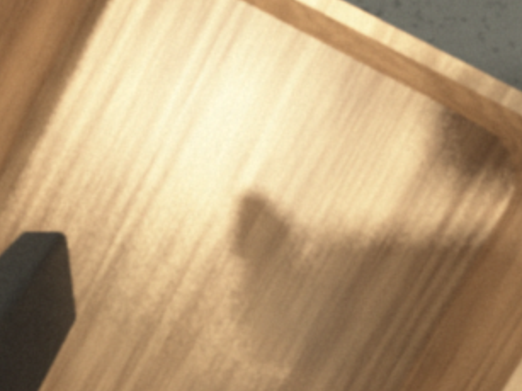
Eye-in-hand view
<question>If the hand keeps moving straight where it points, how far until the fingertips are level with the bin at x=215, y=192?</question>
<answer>8.4 centimeters.</answer>
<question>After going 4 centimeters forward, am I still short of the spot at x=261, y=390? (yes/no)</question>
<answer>Yes.</answer>
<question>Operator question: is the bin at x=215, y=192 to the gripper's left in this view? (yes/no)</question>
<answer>Yes.</answer>
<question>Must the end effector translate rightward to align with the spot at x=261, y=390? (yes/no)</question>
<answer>No.</answer>
